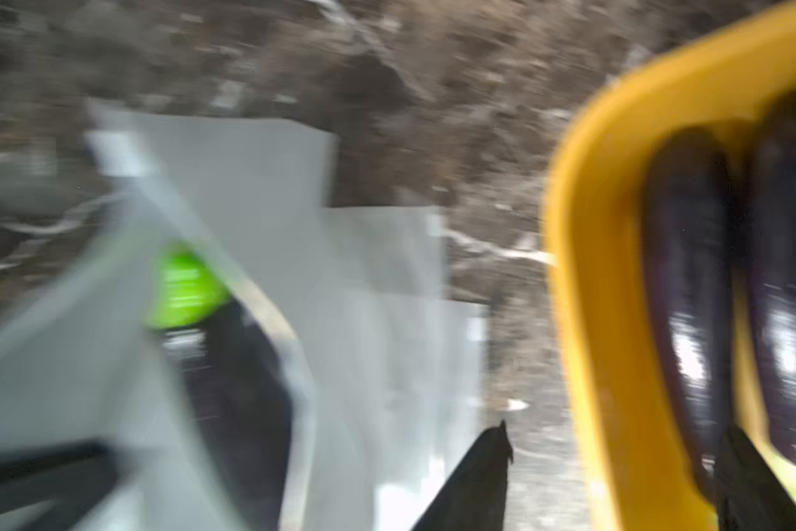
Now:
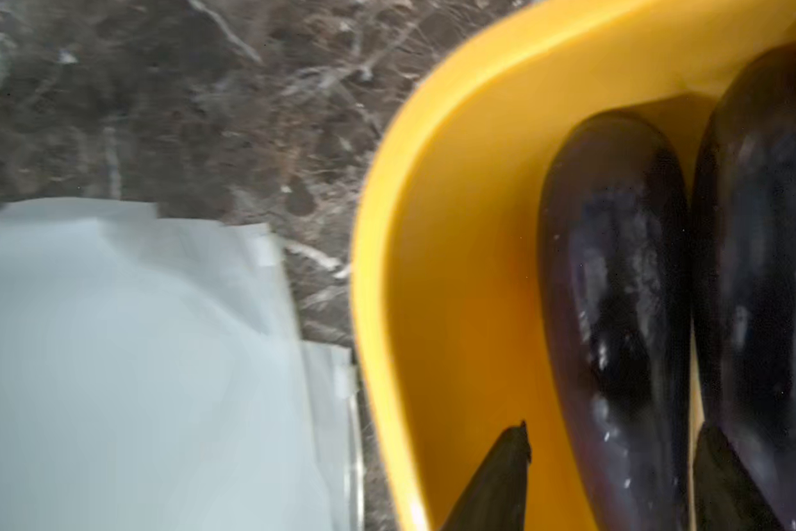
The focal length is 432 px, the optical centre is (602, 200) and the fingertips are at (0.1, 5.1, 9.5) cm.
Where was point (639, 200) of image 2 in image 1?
[706, 183]
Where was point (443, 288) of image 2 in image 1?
[592, 239]
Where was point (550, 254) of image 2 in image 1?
[650, 219]
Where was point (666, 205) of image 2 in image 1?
[722, 187]
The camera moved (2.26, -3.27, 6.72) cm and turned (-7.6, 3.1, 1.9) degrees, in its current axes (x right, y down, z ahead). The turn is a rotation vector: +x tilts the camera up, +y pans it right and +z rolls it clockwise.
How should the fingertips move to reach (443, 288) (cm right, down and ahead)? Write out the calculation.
Match in image 1: (592, 239)
Lens distortion: small
With the camera's turn undone = (592, 239) rotated by (7.6, -3.1, -1.9) degrees = (569, 182)
Disparity in x = 569 - 443 = 126 px
Pixels from centre = 569 - 602 = -33 px
Depth = (focal length * move right - pixels from centre * move ahead) / disparity = (432 * 2.26 - (-33) * 6.72) / 126 = (976.32 - (-221.76)) / 126 = 1198.08 / 126 = 9.5 cm
Right of the camera = (x - centre x) * depth / focal length = (443 - 602) * 9.5 / 432 = -3.5 cm
Down from the camera = (y - centre y) * depth / focal length = (288 - 200) * 9.5 / 432 = 1.9 cm
From the fingertips = (right, down, depth) - fingertips = (-3.5, 1.9, 9.5) - (0.1, 5.1, 9.5) = (-3.6, -3.2, 0.0) cm
If I closed now, would that point be between the fingertips? no
